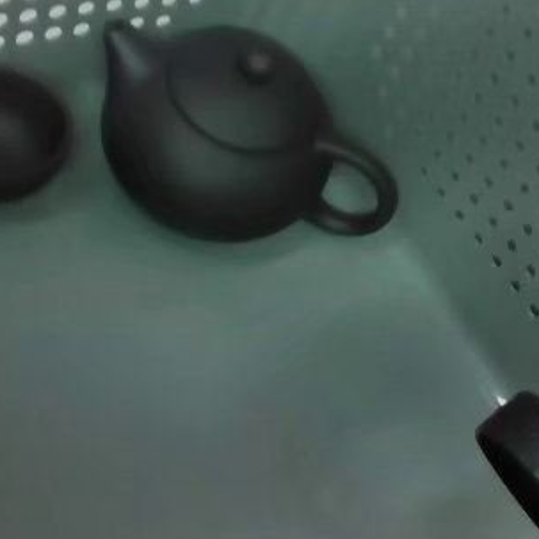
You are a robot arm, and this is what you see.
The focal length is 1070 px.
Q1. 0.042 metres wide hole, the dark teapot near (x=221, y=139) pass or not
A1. No.

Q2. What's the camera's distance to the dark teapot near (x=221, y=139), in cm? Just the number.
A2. 34.8

